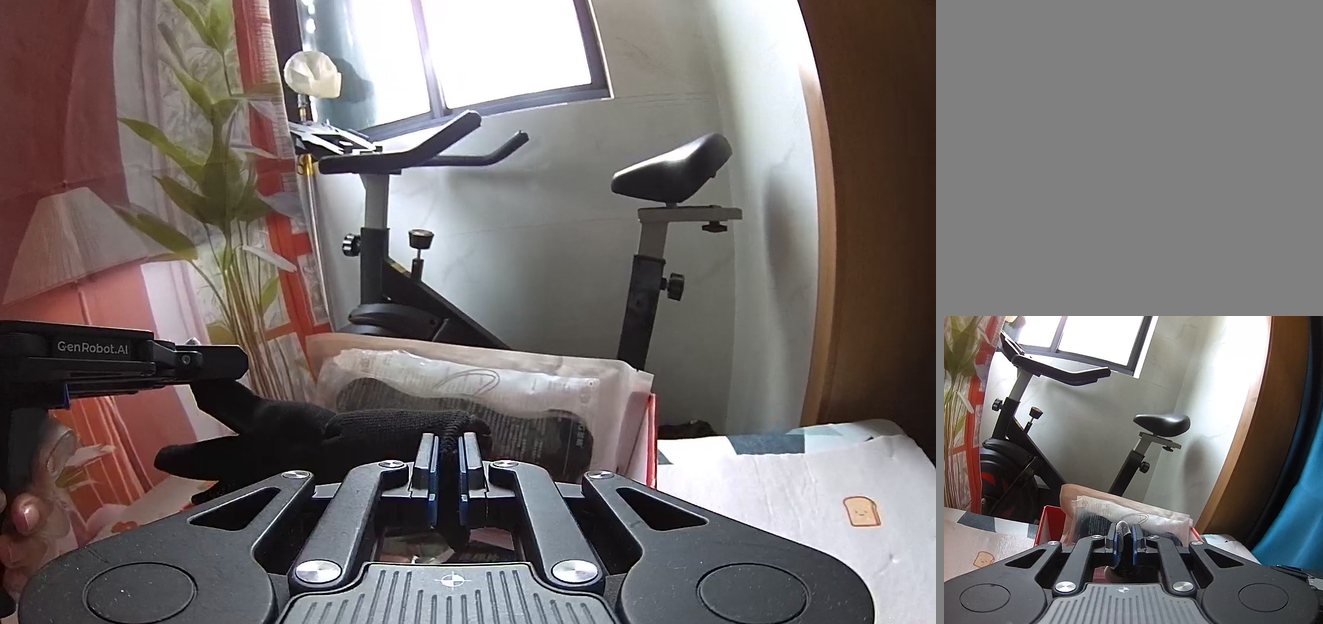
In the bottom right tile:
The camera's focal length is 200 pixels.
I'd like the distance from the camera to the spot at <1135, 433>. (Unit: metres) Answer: 1.120
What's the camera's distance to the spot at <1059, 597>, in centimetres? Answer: 5.2
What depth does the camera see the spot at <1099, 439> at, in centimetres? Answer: 107.5
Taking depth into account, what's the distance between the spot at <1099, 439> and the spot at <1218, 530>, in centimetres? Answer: 75.5
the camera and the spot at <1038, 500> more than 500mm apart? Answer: Yes
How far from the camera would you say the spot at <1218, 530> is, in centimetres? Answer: 71.8
